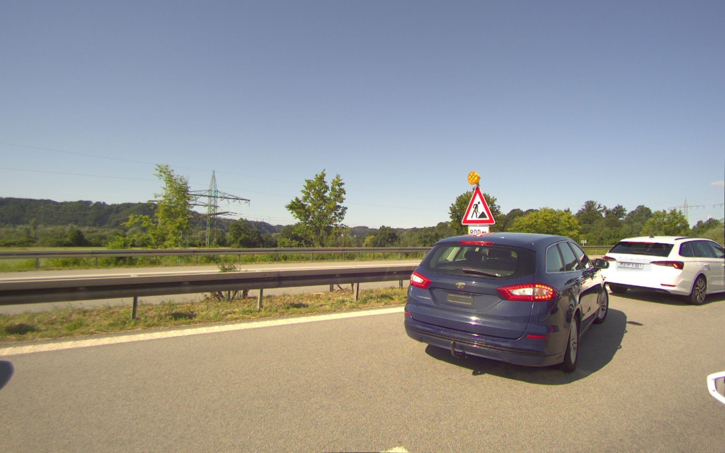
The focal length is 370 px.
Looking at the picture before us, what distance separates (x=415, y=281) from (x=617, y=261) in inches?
279

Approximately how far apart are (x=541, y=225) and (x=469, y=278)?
151 feet

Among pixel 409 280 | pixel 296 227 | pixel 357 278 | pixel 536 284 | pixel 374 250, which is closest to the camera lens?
pixel 536 284

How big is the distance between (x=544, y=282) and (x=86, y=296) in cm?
591

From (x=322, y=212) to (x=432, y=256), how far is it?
24536 mm

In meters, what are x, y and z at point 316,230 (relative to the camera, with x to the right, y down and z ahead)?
(-3.65, 0.08, 28.14)

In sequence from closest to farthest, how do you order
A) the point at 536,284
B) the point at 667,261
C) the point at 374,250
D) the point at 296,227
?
the point at 536,284 < the point at 667,261 < the point at 374,250 < the point at 296,227

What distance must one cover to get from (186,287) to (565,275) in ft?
17.8

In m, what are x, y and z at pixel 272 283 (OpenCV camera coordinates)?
(-1.63, 0.92, 6.54)

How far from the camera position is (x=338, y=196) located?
27.6 meters

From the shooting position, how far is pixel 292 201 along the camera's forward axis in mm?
27625

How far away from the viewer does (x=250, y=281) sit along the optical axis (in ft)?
21.0

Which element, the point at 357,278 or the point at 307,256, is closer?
the point at 357,278

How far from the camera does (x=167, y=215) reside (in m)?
22.0

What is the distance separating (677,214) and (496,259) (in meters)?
72.4

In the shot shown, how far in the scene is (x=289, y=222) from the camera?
93.5ft

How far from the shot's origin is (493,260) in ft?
15.6

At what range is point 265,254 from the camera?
22.2 m

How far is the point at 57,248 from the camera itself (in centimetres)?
1545

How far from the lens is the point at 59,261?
1769cm

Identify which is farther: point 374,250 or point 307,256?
point 374,250

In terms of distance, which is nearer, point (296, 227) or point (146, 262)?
point (146, 262)

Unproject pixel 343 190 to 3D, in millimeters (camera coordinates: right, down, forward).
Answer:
(-1706, -2977, 29313)
